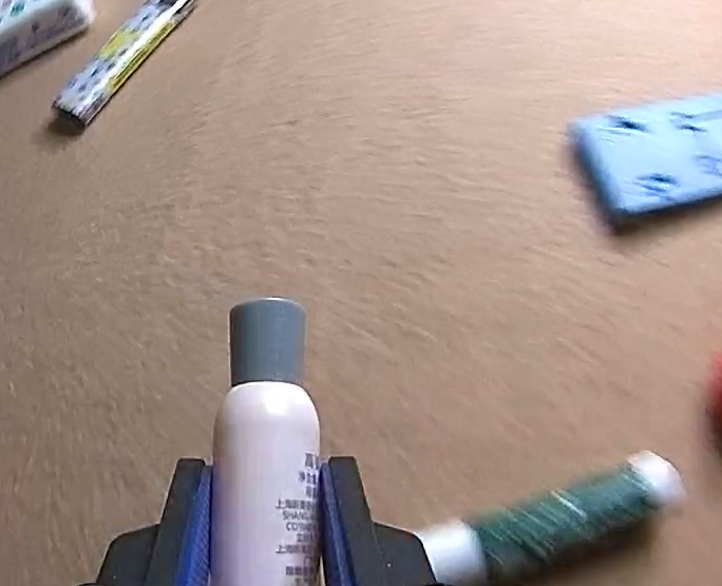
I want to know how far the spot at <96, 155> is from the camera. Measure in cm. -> 24.4 centimeters
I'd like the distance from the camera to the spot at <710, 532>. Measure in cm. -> 14.8 centimeters
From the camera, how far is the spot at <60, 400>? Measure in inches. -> 7.8 inches
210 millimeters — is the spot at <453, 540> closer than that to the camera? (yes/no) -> Yes
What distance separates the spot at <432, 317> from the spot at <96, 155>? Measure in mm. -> 151 millimeters
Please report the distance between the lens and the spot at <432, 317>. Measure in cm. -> 18.9 centimeters
